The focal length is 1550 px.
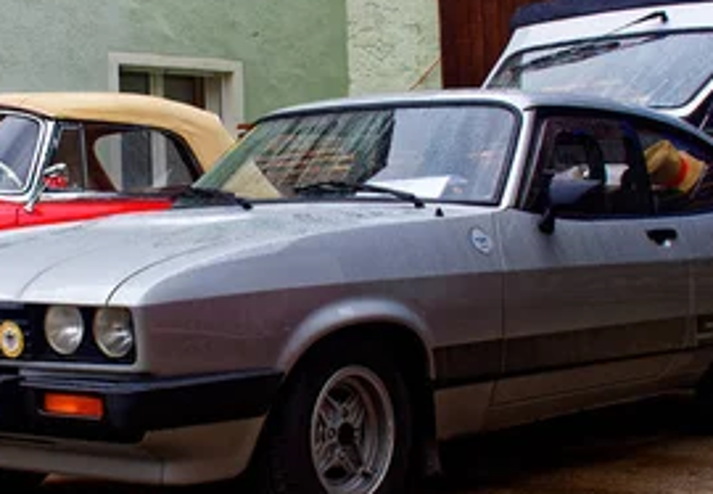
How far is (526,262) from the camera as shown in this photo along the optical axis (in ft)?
16.9

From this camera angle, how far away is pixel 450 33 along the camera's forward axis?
1282 centimetres

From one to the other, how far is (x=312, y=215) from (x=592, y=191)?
3.56 ft

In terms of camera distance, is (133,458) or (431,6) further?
(431,6)

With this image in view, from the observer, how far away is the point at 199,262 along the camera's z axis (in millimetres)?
4240

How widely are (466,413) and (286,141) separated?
4.36 feet

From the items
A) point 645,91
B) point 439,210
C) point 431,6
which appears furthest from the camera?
point 431,6

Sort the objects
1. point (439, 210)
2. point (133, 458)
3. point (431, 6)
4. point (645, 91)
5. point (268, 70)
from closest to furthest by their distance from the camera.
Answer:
point (133, 458), point (439, 210), point (645, 91), point (431, 6), point (268, 70)

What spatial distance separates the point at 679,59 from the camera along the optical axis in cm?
746

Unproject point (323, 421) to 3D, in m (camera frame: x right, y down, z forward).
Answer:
(-0.10, 0.51, 4.57)

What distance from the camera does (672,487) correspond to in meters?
5.44

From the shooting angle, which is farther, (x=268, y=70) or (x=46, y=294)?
(x=268, y=70)

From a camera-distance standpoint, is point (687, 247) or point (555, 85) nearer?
point (687, 247)

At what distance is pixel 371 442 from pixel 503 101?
1.43 metres

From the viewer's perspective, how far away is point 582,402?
5490mm

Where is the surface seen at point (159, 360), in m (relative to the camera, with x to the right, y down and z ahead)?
(-0.52, 0.30, 4.07)

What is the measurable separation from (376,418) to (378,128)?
126 centimetres

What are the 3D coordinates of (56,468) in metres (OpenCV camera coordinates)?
(-0.83, 0.62, 4.28)

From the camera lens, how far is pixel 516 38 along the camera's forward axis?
27.9 ft

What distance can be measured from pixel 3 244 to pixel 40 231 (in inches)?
6.5

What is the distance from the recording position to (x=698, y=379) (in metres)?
6.17

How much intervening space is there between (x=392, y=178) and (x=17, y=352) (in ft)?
5.12

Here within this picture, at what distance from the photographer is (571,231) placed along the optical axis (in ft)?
17.7
